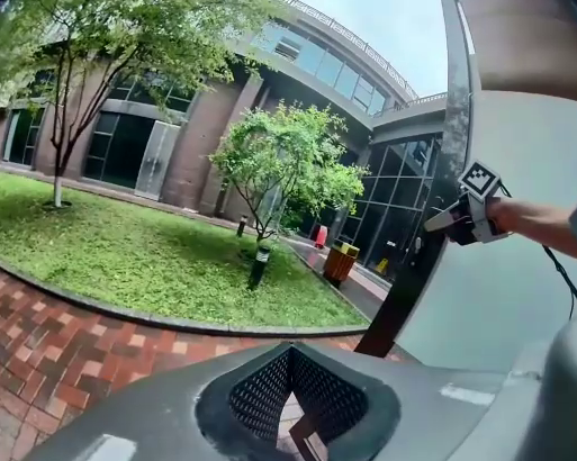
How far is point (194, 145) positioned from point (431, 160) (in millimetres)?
7502

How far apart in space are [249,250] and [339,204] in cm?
190.7

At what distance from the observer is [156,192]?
480.3cm

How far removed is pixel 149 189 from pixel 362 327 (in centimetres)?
681.5

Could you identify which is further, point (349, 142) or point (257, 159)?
point (349, 142)

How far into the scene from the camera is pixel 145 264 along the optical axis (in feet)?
4.830

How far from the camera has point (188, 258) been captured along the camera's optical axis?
2.028 metres

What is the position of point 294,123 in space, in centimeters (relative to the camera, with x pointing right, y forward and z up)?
(9.0, 242.6, 166.6)

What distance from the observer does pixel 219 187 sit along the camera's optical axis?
207.21 inches

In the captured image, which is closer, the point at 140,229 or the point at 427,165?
the point at 140,229

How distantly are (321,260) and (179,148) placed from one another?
5703 mm

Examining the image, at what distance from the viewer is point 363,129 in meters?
6.355

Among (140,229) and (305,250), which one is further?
(305,250)

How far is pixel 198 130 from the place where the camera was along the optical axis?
15.827 ft

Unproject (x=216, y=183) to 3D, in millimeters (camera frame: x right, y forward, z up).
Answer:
(-2314, 5200, 1548)

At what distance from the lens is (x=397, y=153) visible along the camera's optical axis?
5.357 m

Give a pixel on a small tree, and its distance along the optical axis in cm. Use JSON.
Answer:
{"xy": [284, 163], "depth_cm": 221.2}

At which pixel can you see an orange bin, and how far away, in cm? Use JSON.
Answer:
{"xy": [340, 260], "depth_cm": 287.1}

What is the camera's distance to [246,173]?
2260 millimetres
